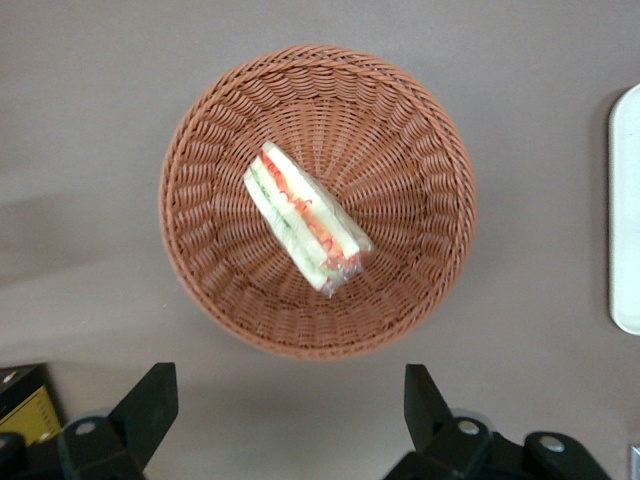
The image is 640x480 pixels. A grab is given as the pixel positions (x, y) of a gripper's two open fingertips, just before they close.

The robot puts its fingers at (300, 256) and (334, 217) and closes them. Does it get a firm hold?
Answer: No

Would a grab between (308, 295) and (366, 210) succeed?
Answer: Yes

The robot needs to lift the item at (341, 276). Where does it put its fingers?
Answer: [[284, 260], [342, 198]]

